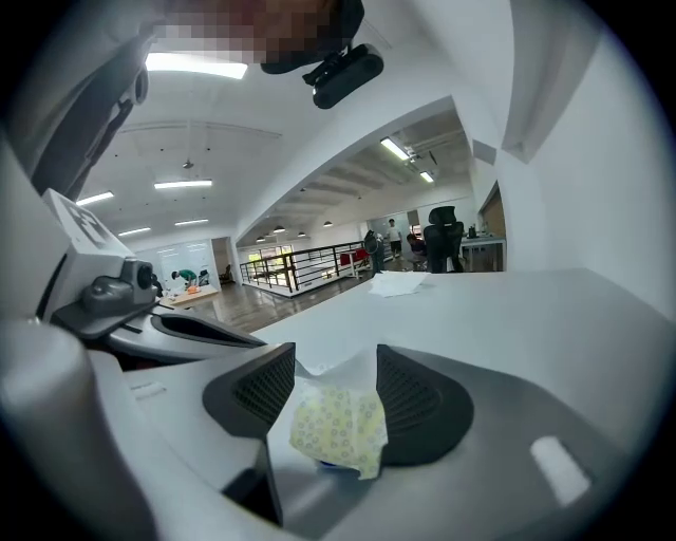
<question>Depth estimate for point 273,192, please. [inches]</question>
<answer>approx. 125.6 inches</answer>
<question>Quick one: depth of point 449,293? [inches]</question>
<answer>approx. 17.7 inches</answer>
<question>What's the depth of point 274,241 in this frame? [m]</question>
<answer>approx. 5.432 metres</answer>
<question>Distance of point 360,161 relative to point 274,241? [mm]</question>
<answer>approx. 3870 millimetres</answer>
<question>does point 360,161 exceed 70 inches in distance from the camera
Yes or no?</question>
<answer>yes</answer>
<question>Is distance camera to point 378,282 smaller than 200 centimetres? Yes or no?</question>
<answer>yes</answer>
